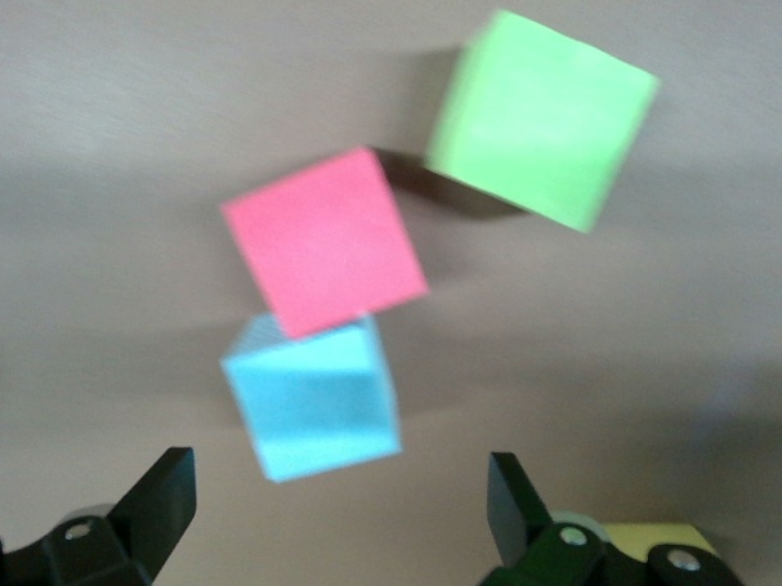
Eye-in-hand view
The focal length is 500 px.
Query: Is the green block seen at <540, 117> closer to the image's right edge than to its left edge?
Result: Yes
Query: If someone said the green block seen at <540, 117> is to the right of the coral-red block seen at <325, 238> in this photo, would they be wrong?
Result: No
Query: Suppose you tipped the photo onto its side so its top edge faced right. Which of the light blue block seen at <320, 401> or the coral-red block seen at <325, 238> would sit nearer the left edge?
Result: The light blue block
